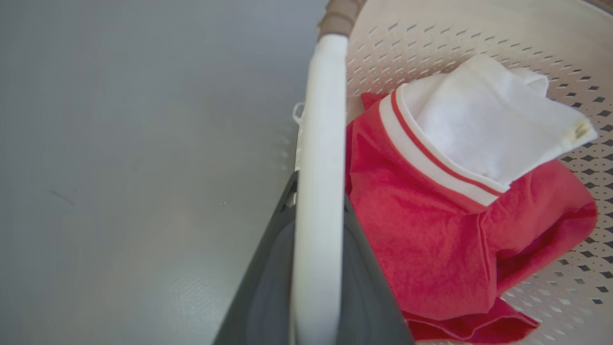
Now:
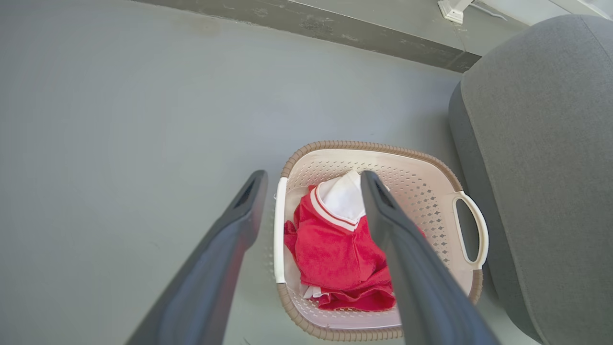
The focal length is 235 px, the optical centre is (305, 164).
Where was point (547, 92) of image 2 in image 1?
out of view
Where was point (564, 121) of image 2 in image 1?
out of view
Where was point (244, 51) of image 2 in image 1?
out of view
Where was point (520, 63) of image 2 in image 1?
out of view
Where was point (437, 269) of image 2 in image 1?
on the gripper
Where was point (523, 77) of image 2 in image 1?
out of view
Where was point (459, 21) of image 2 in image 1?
out of view
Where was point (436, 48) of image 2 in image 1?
out of view
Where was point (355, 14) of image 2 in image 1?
out of view
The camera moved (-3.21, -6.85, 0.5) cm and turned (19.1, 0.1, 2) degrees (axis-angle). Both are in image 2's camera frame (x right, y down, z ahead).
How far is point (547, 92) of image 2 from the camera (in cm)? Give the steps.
In image 1: out of view, so can't triangulate
Depth by eye ≈ 34.3 cm
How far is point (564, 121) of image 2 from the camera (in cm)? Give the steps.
In image 1: out of view, so can't triangulate
Depth by eye ≈ 32.2 cm
